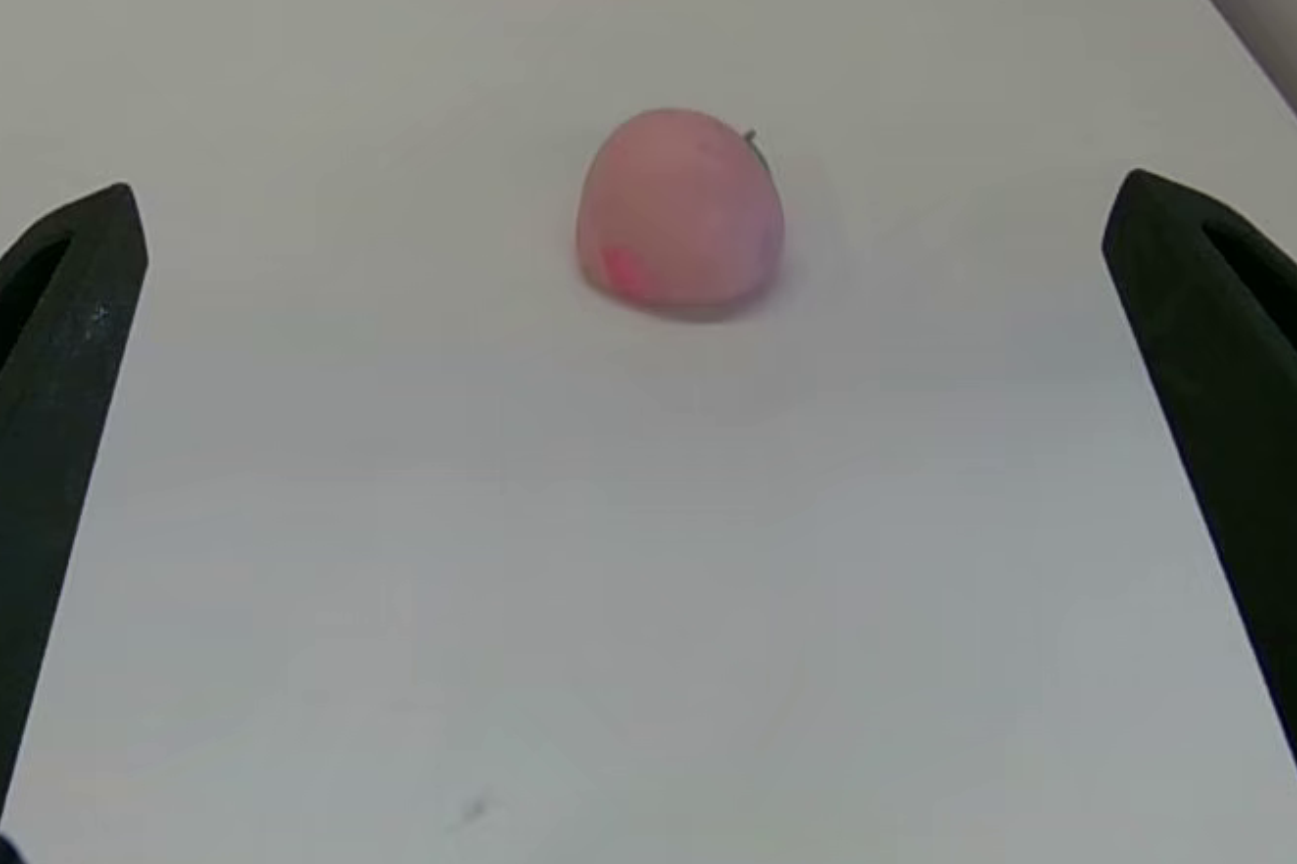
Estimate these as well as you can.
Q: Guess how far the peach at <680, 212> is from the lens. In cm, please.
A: 37.8 cm
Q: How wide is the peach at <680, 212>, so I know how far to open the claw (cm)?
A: 6.4 cm
